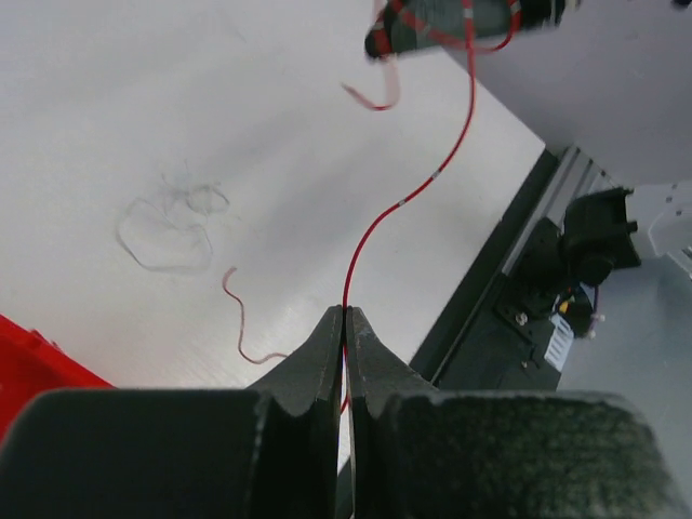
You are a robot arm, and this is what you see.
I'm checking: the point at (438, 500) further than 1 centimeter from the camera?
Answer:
Yes.
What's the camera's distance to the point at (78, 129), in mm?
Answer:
About 415 millimeters.
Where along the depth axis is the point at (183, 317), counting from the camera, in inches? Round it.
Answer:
About 15 inches.
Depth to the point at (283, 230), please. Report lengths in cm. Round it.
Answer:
About 46 centimeters.
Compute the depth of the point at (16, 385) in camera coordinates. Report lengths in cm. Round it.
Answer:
About 31 centimeters.
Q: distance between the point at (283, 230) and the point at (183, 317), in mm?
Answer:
About 138 millimeters.
